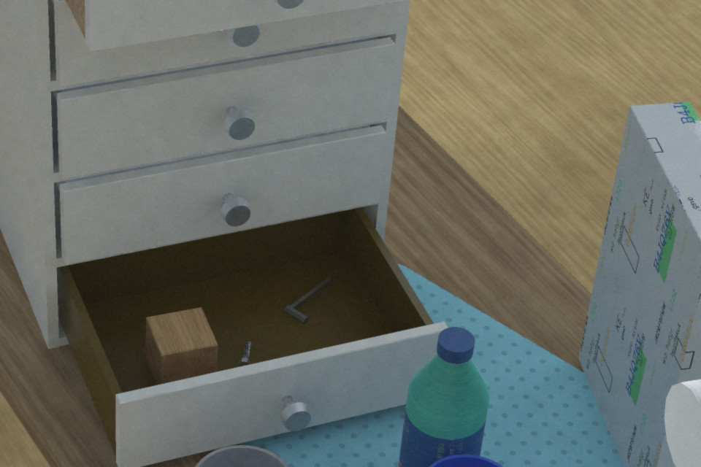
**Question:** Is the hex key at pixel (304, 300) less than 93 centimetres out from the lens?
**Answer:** no

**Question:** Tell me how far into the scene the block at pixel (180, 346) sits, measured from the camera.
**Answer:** about 174 centimetres

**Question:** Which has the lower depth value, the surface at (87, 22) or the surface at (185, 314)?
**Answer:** the surface at (87, 22)

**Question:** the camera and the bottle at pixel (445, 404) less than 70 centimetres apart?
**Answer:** no

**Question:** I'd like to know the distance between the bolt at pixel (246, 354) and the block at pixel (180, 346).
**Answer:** about 8 centimetres

